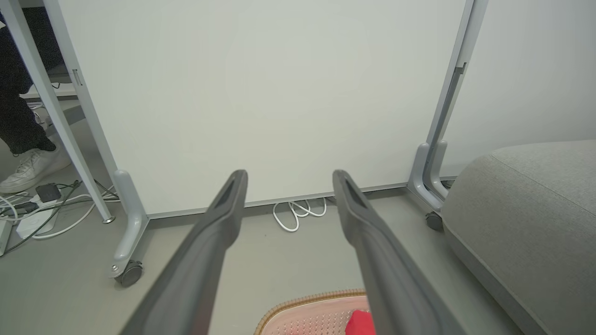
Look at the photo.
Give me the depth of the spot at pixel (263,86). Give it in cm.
59 cm
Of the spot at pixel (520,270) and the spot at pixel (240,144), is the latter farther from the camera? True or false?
true
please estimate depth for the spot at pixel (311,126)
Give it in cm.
67 cm
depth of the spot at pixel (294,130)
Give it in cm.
67 cm
